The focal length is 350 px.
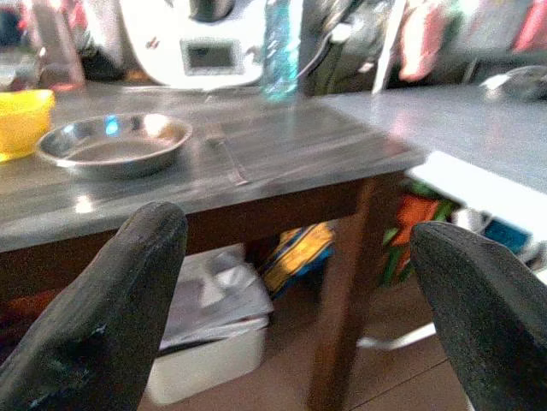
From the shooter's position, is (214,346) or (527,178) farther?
(214,346)

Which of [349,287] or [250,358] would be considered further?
[250,358]

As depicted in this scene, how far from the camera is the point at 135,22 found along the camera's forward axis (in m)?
0.652

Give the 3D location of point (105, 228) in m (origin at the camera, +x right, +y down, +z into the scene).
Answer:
(-0.150, 0.020, 0.306)

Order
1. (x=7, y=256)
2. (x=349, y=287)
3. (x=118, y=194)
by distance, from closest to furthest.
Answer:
(x=7, y=256) → (x=118, y=194) → (x=349, y=287)

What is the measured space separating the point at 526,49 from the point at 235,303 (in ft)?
3.459

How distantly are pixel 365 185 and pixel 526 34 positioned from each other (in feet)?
2.825

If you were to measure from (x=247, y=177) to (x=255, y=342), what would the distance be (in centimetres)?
60.7

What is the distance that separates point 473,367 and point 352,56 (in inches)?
35.35

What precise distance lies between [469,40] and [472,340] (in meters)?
0.992

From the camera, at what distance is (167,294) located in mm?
87

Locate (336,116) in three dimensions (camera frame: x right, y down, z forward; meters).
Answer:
(0.106, -0.152, 0.592)

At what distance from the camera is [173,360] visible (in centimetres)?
77.2

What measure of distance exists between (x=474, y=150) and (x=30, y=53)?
78.6 centimetres

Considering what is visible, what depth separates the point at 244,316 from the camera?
31.36 inches

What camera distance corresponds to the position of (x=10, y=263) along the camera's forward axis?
28.7cm

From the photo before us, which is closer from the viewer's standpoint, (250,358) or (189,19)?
(189,19)

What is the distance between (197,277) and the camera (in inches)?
34.51

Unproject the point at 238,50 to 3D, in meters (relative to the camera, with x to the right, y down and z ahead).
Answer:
(-0.075, -0.316, 0.704)

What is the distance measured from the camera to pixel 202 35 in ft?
2.257

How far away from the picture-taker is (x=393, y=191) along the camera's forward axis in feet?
1.602

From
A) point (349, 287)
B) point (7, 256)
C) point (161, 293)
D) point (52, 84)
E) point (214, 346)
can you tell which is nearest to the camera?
point (161, 293)

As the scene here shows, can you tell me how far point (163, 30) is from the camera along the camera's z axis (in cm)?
66.6
